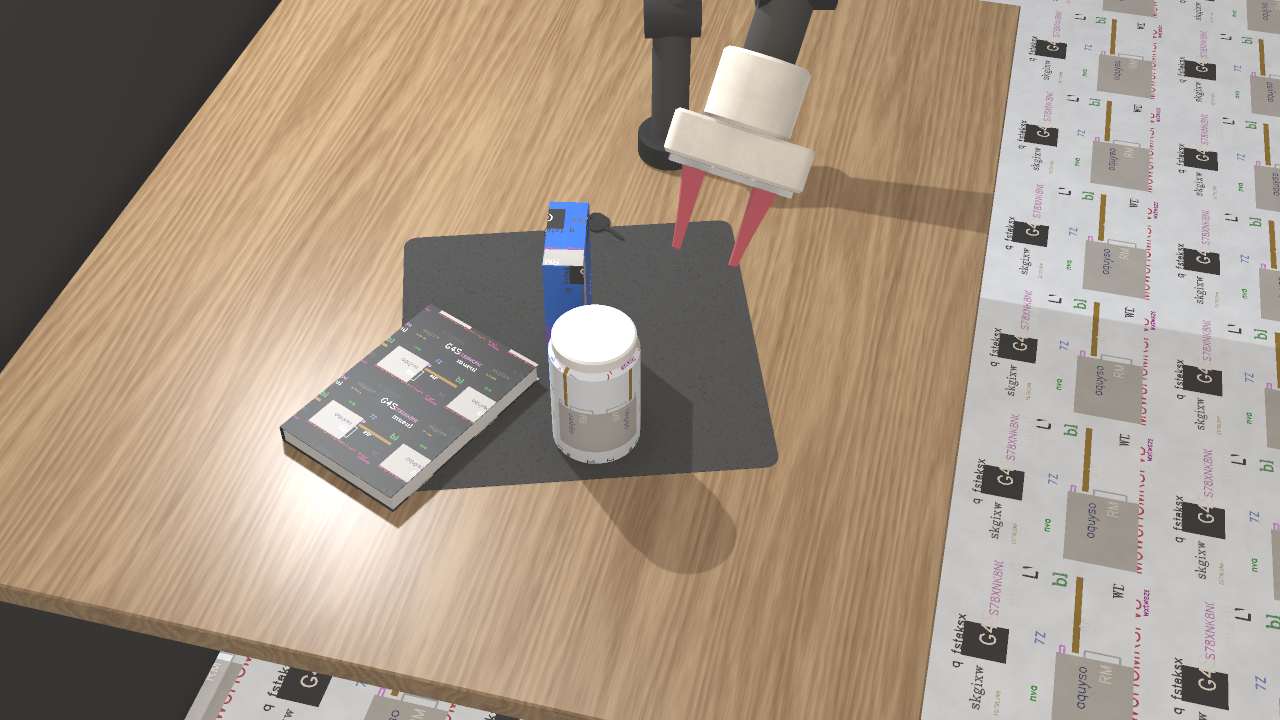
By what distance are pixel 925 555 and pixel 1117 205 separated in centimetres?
181.8

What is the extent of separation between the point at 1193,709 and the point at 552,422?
1.246 m

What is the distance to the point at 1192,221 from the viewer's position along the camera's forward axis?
2.997 metres

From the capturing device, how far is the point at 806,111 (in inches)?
74.64

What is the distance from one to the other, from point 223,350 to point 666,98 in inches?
22.54

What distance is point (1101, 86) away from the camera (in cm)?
330.9

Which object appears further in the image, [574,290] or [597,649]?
[574,290]

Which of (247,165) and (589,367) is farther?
(247,165)

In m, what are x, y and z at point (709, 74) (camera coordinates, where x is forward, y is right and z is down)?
(1.950, 0.089, -0.366)

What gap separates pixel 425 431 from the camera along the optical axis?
149.4 cm

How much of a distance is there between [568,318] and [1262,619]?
4.723 feet

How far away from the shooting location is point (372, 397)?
1.525 metres

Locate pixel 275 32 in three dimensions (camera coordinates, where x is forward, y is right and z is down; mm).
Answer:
(2013, -482, -433)

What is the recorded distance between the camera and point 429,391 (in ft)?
5.023

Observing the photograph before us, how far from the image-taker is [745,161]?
1217 millimetres

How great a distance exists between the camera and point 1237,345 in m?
2.757

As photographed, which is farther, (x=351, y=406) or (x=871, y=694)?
(x=351, y=406)
